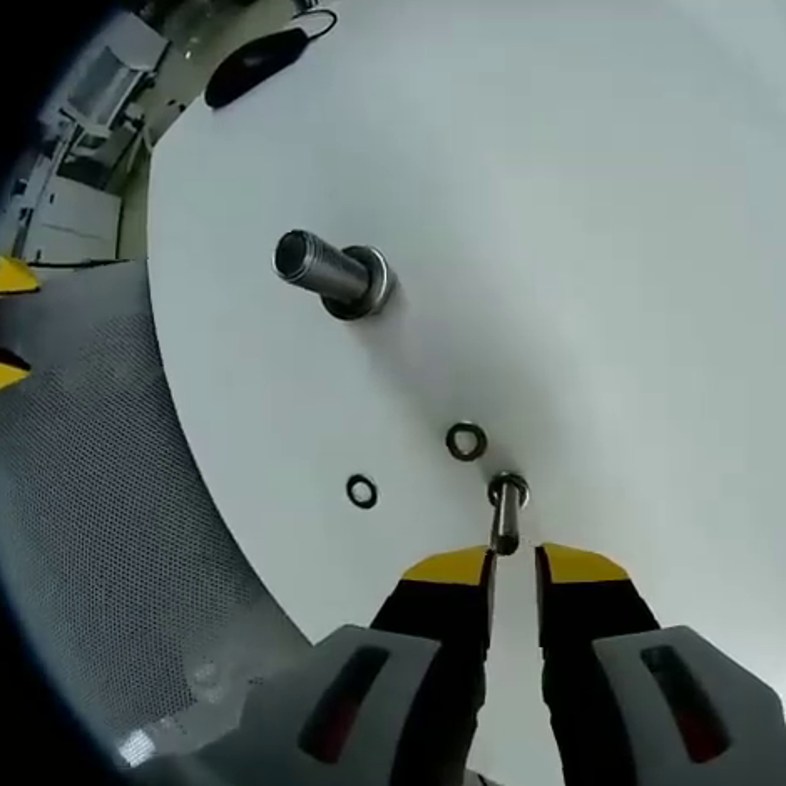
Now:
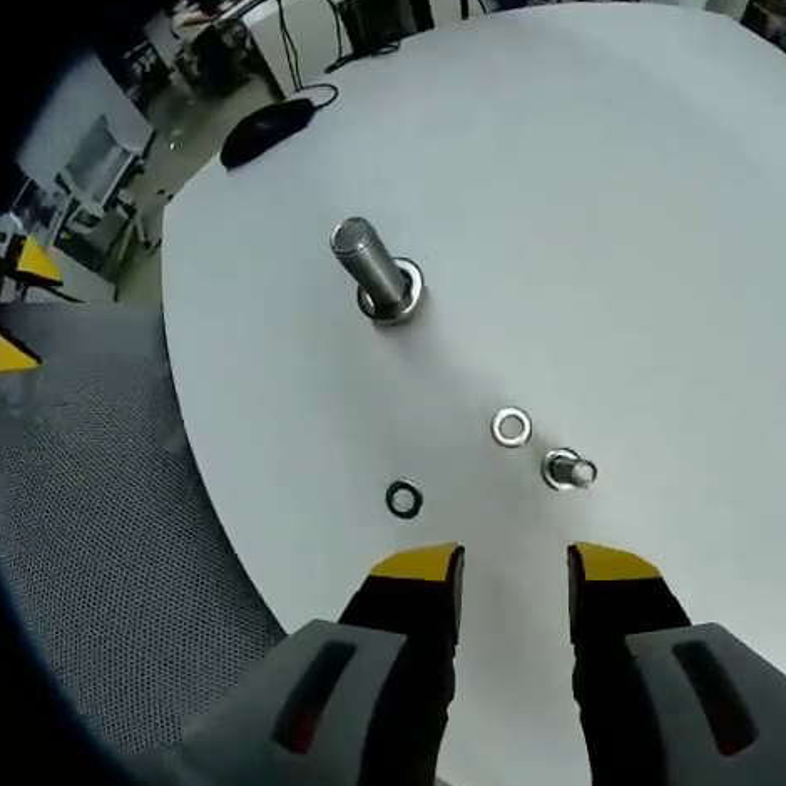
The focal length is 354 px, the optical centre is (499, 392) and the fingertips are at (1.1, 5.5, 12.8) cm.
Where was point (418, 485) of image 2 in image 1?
[374, 480]
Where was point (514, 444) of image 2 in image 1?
[467, 456]
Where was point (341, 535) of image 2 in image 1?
[308, 518]
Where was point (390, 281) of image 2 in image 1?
[348, 284]
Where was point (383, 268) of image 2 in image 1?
[338, 273]
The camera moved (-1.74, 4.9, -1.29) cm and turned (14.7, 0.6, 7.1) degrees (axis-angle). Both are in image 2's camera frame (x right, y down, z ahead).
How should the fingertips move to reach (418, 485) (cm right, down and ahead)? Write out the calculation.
Same point in image 1: (374, 480)
Lens distortion: small
With the camera's turn undone = (374, 480) rotated by (-14.7, -0.6, -7.1) degrees = (375, 604)
Shift in y = 604 - 485 = 119 px
Pixels from centre = 604 - 392 = 212 px
Depth = (focal length * move down - pixels from centre * move ahead) / shift = (354 * 4.9 - 212 * (-1.29)) / 119 = (1734.6 - (-273.48)) / 119 = 2008.08 / 119 = 16.9 cm
Right of the camera: about -4.0 cm
Down from the camera: about 4.6 cm
From the fingertips = (right, down, depth) - fingertips = (-4.0, 4.6, 16.9) - (1.1, 5.5, 12.8) = (-5.1, -0.9, 4.1) cm
Between the fingers? no
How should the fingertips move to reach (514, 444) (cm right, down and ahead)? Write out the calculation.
Same point in image 1: (467, 456)
Lens distortion: small
With the camera's turn undone = (467, 456) rotated by (-14.7, -0.6, -7.1) degrees = (475, 561)
Shift in y = 561 - 444 = 117 px
Pixels from centre = 561 - 392 = 169 px
Depth = (focal length * move down - pixels from centre * move ahead) / shift = (354 * 4.9 - 169 * (-1.29)) / 117 = (1734.6 - (-218.01)) / 117 = 1952.61 / 117 = 16.7 cm
Right of the camera = (x - centre x) * depth / focal length = (514 - 499) * 16.7 / 354 = 0.7 cm
Down from the camera = (y - centre y) * depth / focal length = (444 - 392) * 16.7 / 354 = 2.5 cm
From the fingertips = (right, down, depth) - fingertips = (0.7, 2.5, 16.7) - (1.1, 5.5, 12.8) = (-0.4, -3.0, 3.9) cm
Between the fingers? no
